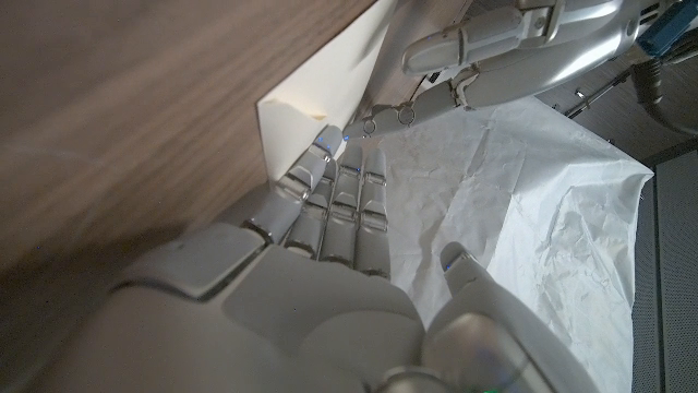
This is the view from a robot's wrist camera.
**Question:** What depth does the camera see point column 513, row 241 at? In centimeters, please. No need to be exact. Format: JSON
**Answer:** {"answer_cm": 59}

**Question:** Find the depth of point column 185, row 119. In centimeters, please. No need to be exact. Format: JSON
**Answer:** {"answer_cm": 6}

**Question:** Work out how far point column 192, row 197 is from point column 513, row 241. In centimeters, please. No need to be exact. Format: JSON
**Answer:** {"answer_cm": 68}

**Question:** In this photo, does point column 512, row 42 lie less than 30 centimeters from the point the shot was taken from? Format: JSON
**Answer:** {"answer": true}

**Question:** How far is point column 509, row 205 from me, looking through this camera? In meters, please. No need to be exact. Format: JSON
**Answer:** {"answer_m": 0.60}

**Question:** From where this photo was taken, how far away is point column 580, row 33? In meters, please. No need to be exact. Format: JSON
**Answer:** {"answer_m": 0.14}

